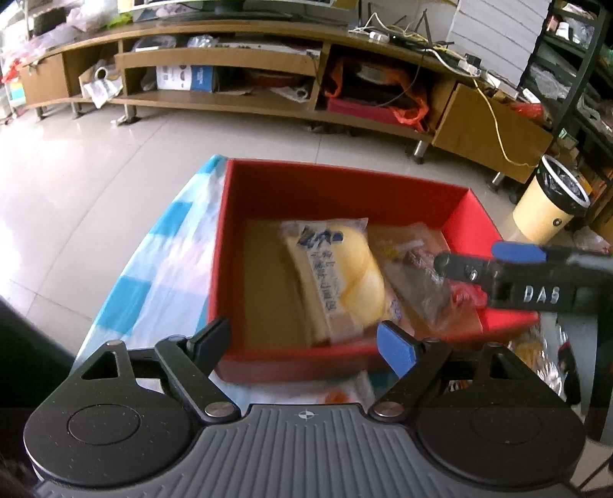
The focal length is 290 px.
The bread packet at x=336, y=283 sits 0.238 meters from the camera.
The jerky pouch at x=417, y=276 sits 0.272 meters from the camera.
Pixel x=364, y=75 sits 0.759 meters from the camera.
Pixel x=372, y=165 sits 0.885 meters from the camera.
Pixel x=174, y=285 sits 0.234 meters from the camera.
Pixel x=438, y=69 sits 0.636 meters from the camera.
